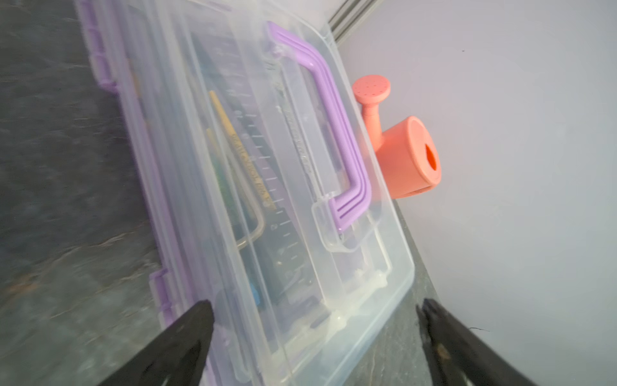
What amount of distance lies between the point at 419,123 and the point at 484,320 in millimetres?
444

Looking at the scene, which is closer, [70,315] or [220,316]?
[220,316]

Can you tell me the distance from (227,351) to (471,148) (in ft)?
1.578

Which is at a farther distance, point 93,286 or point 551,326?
point 551,326

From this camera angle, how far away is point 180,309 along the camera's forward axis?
9.1 centimetres

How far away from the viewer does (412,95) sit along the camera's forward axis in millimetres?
437

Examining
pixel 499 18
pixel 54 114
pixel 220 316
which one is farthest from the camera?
pixel 499 18

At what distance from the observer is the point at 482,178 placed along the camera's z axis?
0.405 meters

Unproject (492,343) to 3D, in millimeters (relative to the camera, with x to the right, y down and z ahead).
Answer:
(396, 313, 470)

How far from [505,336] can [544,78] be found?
0.468 meters

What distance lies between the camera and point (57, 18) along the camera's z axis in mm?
170

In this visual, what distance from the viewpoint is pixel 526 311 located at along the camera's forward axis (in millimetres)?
422

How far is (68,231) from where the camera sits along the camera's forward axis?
142 mm

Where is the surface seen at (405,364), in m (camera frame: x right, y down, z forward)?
(0.145, 0.249, 0.330)

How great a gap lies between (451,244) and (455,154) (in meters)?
0.181

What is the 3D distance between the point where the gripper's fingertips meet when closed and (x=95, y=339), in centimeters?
14.8

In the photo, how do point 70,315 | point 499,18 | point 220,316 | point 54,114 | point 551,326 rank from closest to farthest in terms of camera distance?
point 220,316
point 70,315
point 54,114
point 499,18
point 551,326

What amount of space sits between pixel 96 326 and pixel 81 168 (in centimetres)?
10.2

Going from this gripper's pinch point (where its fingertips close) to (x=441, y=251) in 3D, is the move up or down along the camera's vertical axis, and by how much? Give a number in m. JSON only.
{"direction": "down", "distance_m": 0.077}

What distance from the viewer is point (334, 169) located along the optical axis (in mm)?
154

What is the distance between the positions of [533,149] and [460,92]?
0.477 feet

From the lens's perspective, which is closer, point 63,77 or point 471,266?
point 63,77

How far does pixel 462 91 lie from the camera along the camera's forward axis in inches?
15.37

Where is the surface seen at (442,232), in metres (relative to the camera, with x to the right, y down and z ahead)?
(0.283, 0.085, 0.465)

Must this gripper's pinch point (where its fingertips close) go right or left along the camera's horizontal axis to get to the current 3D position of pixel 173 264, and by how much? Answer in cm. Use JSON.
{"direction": "left", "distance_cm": 5.8}

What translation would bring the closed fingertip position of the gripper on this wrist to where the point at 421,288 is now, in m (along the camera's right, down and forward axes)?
(0.220, 0.133, 0.335)

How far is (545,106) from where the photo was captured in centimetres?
33.5
